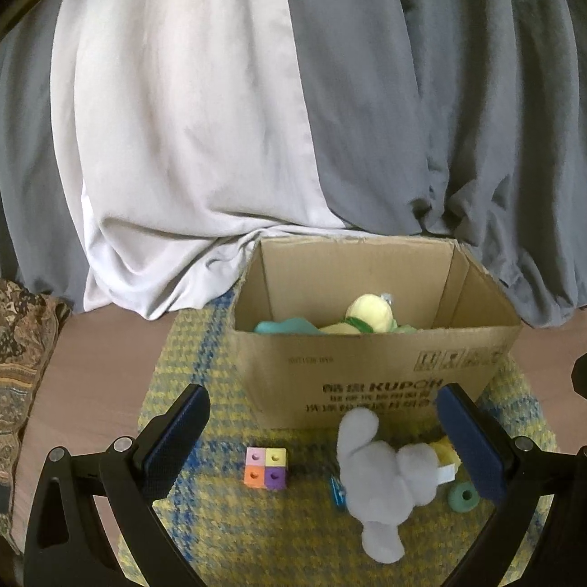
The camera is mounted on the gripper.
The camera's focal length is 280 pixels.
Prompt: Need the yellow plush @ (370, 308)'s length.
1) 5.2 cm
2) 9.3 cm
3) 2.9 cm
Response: 1

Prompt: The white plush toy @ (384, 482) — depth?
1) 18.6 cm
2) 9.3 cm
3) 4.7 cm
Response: 1

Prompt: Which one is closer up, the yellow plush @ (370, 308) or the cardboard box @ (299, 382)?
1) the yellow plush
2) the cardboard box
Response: 2

